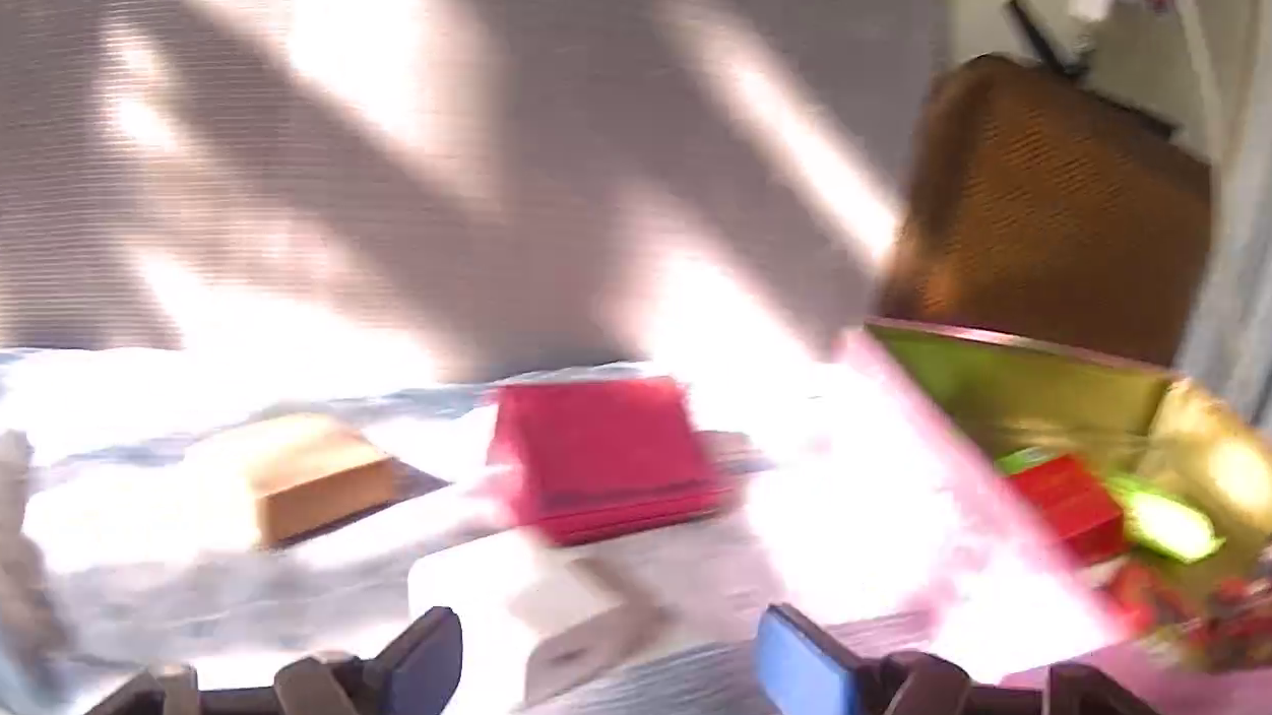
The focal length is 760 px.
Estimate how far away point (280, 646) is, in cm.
21.9
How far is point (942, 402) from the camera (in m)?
0.443
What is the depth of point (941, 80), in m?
0.383
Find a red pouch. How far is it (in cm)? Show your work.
Location: (583, 458)
Edge pixels: (491, 466), (707, 457)
Span in the image = √((707 - 491)² + (466 - 457)²) = 216 px
Physical span ≈ 9.6 cm
Distance from the camera = focal length × physical span / span in the image = 760 × 9.6 / 216 = 33.8 cm
